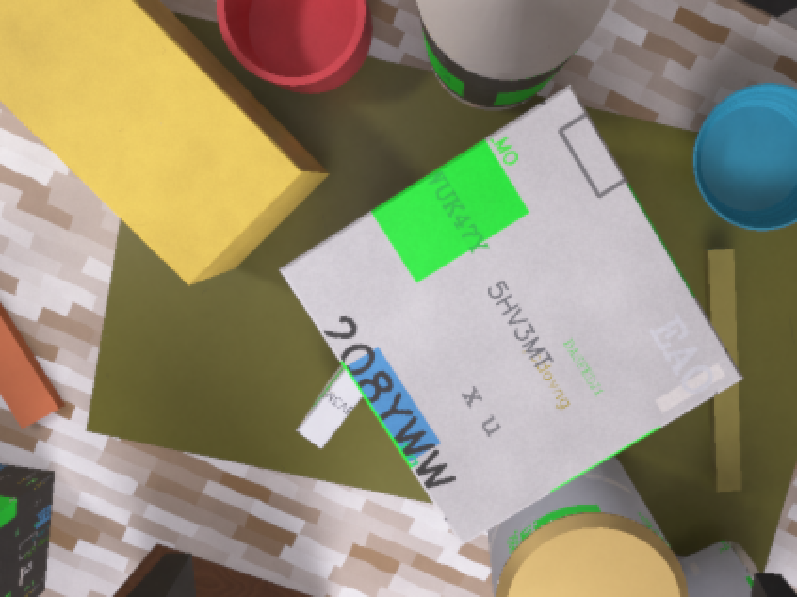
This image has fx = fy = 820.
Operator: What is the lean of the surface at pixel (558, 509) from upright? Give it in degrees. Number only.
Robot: 1
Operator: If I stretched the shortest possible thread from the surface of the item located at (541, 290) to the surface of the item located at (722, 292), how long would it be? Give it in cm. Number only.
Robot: 5.0
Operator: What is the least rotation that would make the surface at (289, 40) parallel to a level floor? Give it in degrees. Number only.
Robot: 0
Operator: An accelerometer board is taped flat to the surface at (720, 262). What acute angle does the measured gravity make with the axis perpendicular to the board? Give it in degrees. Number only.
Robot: 0
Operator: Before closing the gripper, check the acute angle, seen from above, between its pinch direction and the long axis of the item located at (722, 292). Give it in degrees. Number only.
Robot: 84
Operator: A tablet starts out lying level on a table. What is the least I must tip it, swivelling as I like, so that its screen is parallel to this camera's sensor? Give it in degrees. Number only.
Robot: 9
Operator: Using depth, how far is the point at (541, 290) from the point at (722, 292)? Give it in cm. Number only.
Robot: 22.2
